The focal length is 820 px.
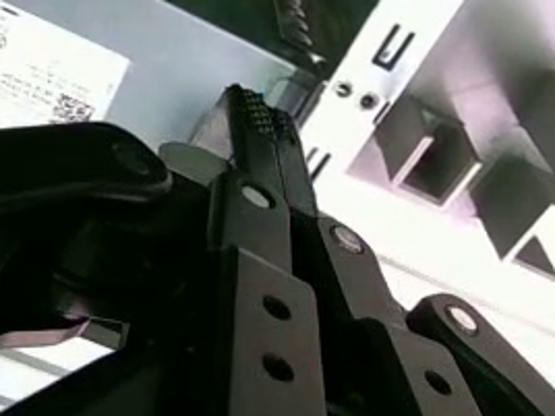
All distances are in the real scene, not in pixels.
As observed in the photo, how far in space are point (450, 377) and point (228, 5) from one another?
0.501 feet

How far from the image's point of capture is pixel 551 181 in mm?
407

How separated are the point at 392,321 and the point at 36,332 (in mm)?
49

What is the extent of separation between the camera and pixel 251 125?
0.510 ft

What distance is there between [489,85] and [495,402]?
0.306 m

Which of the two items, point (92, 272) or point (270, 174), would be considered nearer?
point (92, 272)

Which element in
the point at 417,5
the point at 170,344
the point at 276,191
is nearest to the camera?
the point at 170,344

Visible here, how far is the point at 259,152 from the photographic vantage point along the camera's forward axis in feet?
0.475

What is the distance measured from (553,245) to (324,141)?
0.274 metres

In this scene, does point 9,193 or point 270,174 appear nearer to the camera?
point 9,193

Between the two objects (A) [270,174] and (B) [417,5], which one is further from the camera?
(B) [417,5]

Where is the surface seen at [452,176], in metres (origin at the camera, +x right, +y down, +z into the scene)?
(0.077, -0.014, 0.378)

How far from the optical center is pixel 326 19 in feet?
0.857

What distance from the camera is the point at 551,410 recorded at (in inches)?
4.21

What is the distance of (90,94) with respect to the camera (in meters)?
0.217

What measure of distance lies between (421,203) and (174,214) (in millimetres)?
328

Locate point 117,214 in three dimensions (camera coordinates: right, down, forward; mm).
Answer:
(-22, 1, 112)

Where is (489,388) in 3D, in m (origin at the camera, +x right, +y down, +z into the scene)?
(0.027, 0.023, 0.109)

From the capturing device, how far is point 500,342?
0.119 metres

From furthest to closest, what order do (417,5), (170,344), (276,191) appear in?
(417,5)
(276,191)
(170,344)

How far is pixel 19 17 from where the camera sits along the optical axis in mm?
204

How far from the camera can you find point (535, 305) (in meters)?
0.477

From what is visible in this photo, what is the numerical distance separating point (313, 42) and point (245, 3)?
0.023 m
